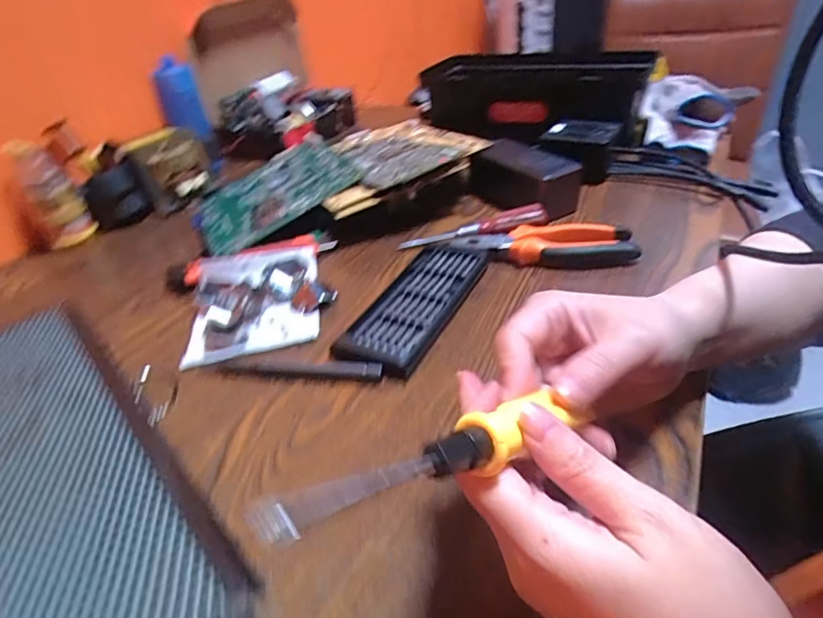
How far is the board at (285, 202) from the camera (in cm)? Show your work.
Edges: (203, 246), (347, 158)
True size across the line of sight ≈ 19.6 cm
Size in pixels = √((347 - 203)² + (246 - 158)²) = 169 px
Focal length ≈ 490 px
Depth = focal length · true size / size in pixels = 490 · 19.6 / 169 = 56.8 cm
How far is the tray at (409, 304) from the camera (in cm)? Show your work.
Edges: (332, 356), (487, 254)
True size across the line of sight ≈ 14.9 cm
Size in pixels = √((487 - 332)² + (356 - 254)²) = 186 px
Depth = focal length · true size / size in pixels = 490 · 14.9 / 186 = 39.3 cm
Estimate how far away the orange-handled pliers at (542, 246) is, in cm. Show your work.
Edges: (443, 245), (637, 245)
True size across the line of sight ≈ 17.5 cm
Size in pixels = 637 - 443 = 194 px
Depth = focal length · true size / size in pixels = 490 · 17.5 / 194 = 44.2 cm
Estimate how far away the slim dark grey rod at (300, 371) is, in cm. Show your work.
Edges: (218, 368), (382, 372)
True size across the line of sight ≈ 11.5 cm
Size in pixels = √((382 - 218)² + (372 - 368)²) = 164 px
Depth = focal length · true size / size in pixels = 490 · 11.5 / 164 = 34.4 cm
